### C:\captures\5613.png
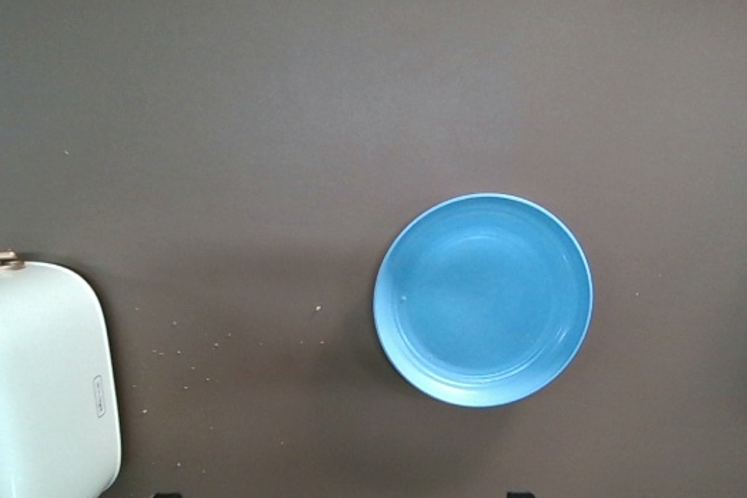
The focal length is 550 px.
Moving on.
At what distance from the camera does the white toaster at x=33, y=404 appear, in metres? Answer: 0.385 metres.
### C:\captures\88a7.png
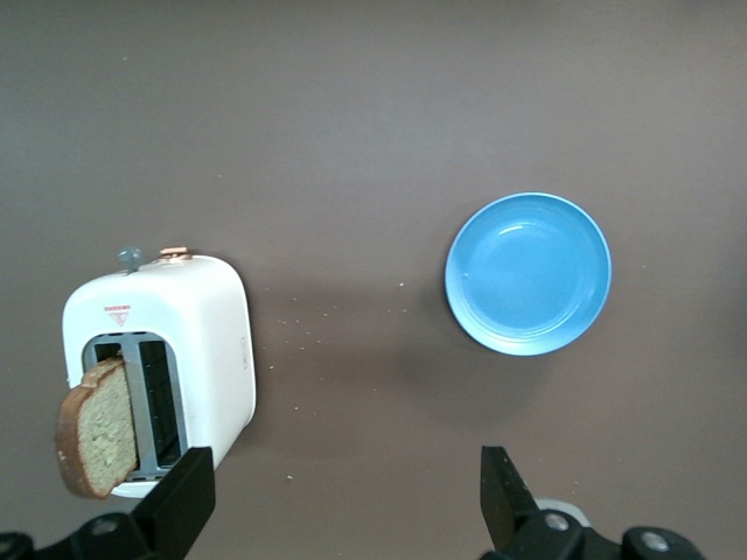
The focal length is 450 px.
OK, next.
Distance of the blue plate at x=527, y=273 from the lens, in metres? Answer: It's about 0.560 metres away.
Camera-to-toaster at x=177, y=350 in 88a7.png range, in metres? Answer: Somewhere near 0.412 metres.
